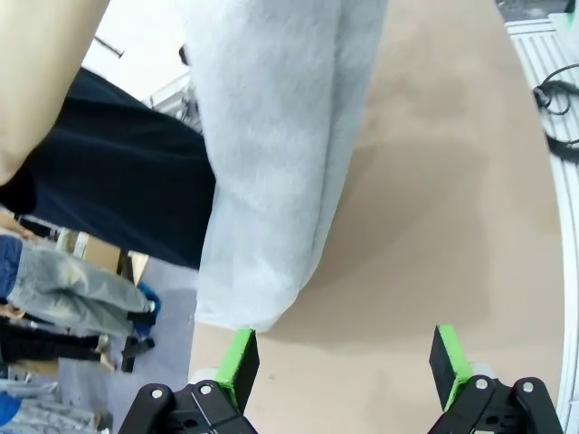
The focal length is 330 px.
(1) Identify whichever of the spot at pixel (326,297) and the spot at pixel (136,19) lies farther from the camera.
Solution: spot at pixel (136,19)
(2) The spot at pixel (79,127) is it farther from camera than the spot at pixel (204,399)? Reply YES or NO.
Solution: YES.
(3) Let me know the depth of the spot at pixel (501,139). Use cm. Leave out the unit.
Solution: 37.9
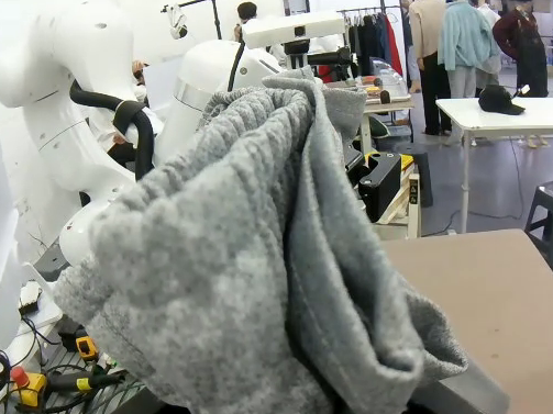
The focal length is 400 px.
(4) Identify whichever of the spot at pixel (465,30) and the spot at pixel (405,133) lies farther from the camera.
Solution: spot at pixel (405,133)
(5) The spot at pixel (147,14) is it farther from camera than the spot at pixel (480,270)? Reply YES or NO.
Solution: YES.
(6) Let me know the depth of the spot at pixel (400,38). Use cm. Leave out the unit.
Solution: 407.1
